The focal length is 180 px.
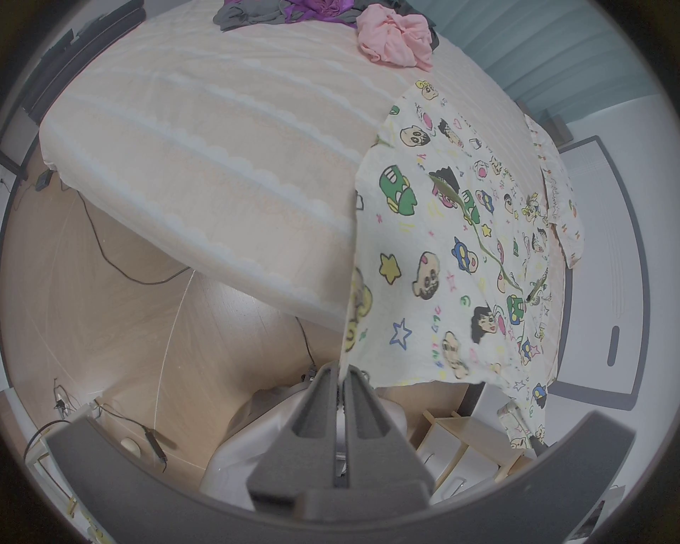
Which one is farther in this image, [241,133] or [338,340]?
[338,340]

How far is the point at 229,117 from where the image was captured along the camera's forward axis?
0.455 ft

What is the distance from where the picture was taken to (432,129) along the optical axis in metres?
0.219

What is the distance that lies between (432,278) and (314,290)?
4.51 inches

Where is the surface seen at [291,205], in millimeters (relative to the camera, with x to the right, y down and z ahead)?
(-42, -59, 155)

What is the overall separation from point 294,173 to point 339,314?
0.468 ft

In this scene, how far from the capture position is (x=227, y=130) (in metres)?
0.138

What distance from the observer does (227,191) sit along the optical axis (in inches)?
5.51

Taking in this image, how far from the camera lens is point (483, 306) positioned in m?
0.195

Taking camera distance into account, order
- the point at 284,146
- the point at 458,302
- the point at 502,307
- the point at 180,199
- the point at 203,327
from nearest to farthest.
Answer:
1. the point at 180,199
2. the point at 284,146
3. the point at 458,302
4. the point at 502,307
5. the point at 203,327

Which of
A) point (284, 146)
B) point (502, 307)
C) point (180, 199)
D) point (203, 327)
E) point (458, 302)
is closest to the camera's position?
point (180, 199)

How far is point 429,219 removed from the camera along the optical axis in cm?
17.5

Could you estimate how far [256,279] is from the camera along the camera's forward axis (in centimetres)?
15.9

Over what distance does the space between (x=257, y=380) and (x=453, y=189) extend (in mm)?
694

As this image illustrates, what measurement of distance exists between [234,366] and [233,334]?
0.356ft

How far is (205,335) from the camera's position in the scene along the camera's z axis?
0.476 meters

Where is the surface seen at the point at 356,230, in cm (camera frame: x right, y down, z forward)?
(1.6, -3.7, 16.1)

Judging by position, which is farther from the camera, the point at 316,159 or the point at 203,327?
the point at 203,327

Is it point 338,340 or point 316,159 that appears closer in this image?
point 316,159

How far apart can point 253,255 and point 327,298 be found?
7.6 centimetres

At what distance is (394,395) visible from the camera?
2.148ft

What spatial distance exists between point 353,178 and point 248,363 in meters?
0.596

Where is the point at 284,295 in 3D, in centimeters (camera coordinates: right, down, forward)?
(-5.2, 2.2, 16.9)
